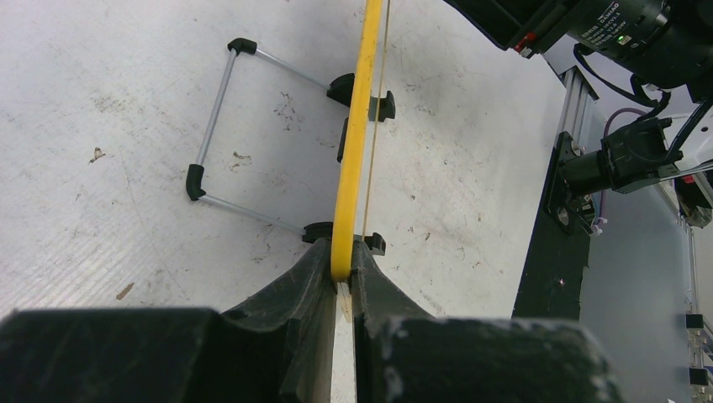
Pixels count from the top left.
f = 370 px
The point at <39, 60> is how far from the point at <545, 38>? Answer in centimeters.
35.5

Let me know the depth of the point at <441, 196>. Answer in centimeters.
41.9

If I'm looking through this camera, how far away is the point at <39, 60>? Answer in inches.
9.3

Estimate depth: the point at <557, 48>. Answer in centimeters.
73.2

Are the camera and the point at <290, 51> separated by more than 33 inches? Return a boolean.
False

